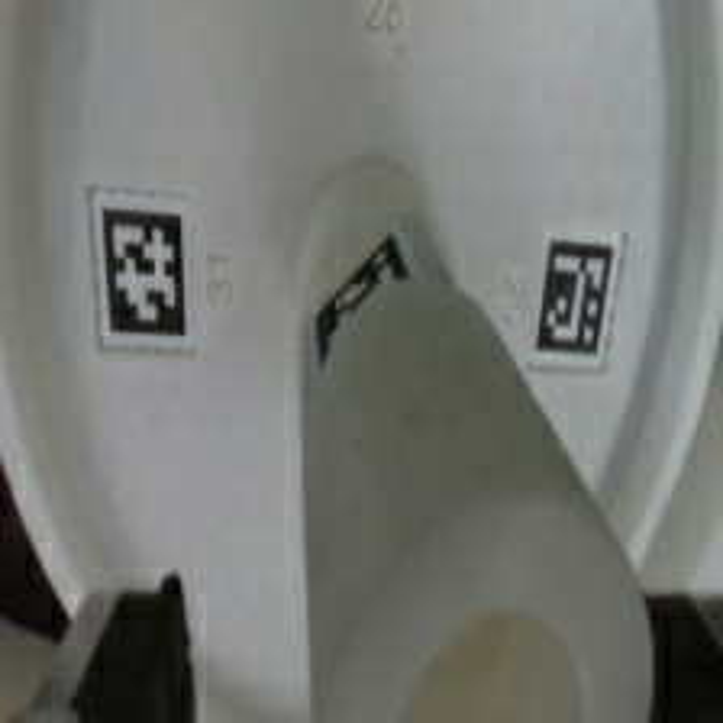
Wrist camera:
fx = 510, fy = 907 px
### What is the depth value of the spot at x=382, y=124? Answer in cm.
Roughly 13.5 cm.

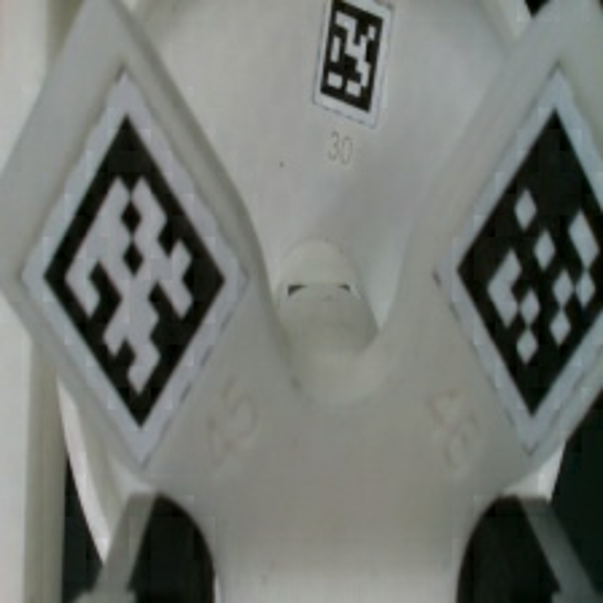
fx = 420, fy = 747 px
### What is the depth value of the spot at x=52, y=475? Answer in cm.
Roughly 17.4 cm.

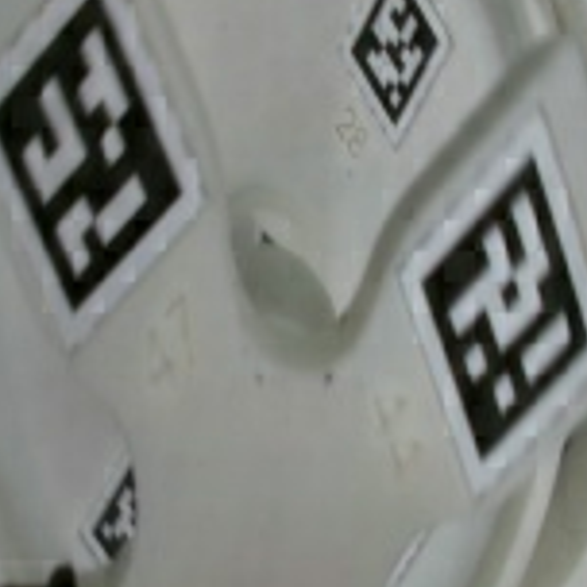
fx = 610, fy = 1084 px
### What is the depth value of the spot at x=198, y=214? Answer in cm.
Roughly 8.9 cm.

